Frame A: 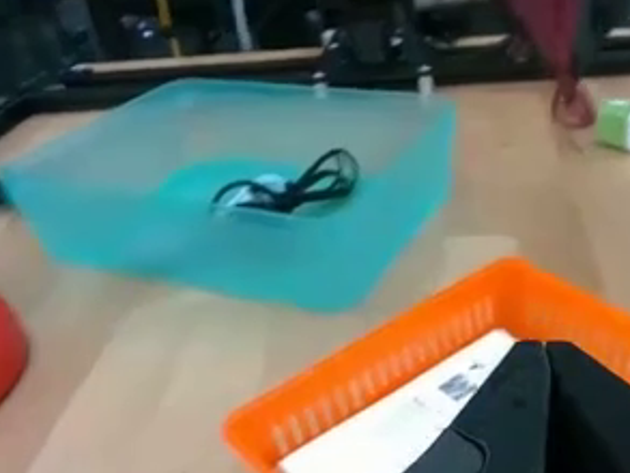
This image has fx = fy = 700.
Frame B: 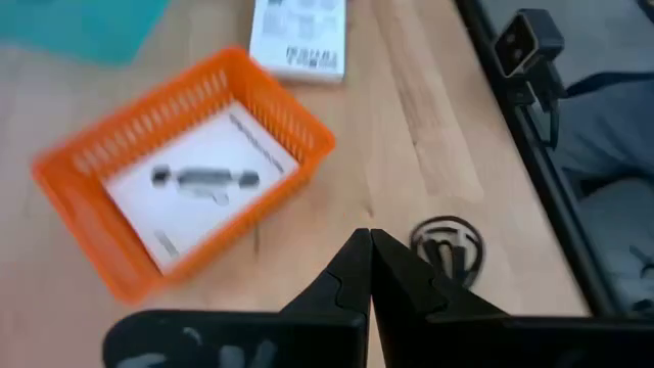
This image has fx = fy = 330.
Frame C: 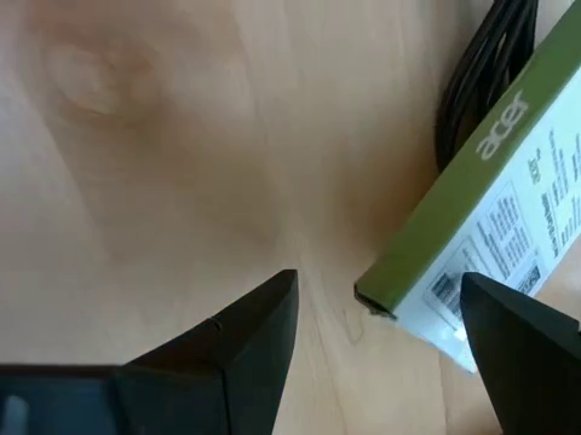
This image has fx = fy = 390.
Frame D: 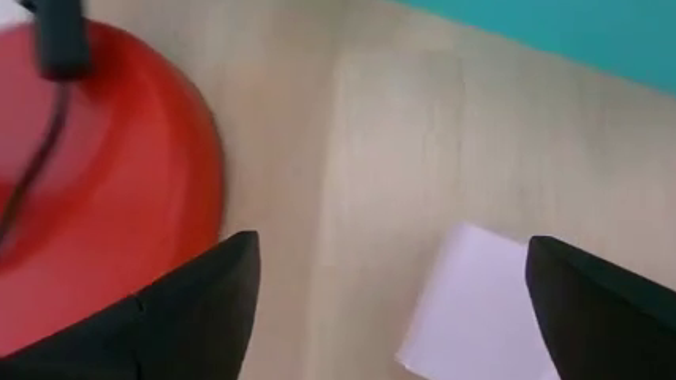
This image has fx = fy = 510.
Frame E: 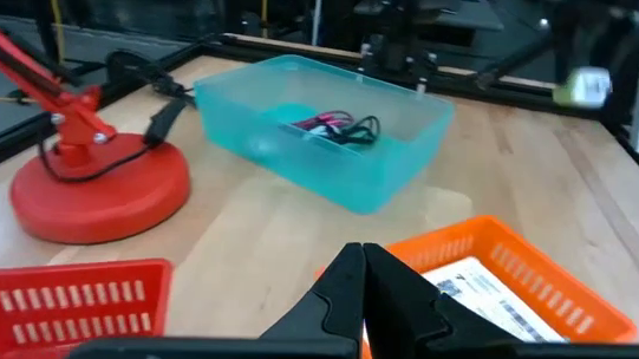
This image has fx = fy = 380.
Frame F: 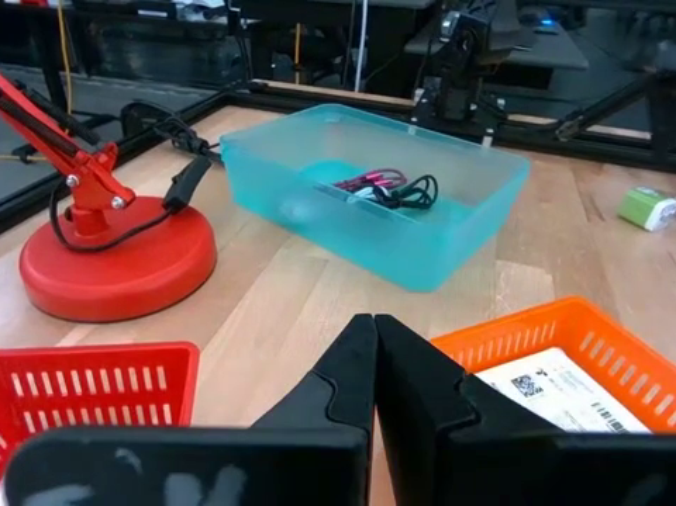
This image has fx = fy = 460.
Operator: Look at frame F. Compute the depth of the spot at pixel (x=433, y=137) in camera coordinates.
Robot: Roughly 49.7 cm.
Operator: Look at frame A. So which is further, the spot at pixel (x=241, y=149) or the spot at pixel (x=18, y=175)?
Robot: The spot at pixel (x=241, y=149).
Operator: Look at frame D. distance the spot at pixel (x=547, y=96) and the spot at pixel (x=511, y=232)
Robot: Roughly 4.9 cm.
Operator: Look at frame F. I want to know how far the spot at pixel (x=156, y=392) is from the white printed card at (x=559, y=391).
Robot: Roughly 21.7 cm.
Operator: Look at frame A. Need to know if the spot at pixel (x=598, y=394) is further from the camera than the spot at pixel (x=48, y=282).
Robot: No.
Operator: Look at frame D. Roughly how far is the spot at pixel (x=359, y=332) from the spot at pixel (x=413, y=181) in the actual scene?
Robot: Roughly 5.3 cm.
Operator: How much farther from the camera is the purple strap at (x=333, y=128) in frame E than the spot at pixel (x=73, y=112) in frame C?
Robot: 34.2 cm.
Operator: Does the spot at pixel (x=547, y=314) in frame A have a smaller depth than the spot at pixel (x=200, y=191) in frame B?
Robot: No.
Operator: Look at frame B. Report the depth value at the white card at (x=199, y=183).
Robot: Roughly 23.7 cm.
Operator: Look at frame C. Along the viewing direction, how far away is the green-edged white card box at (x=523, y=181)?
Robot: Roughly 9.6 cm.
